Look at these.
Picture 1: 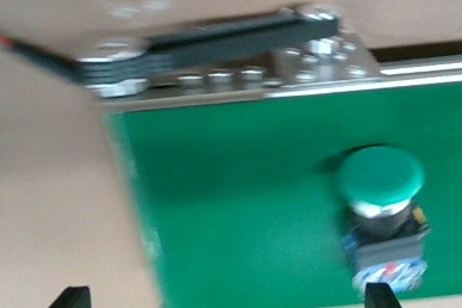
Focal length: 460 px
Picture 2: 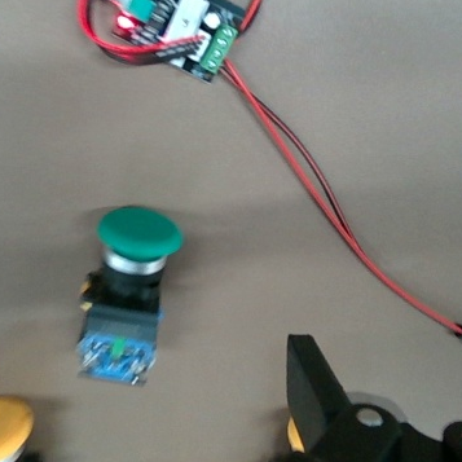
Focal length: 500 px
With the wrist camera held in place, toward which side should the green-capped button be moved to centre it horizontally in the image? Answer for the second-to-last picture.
Left.
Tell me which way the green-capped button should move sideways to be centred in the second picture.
Right.
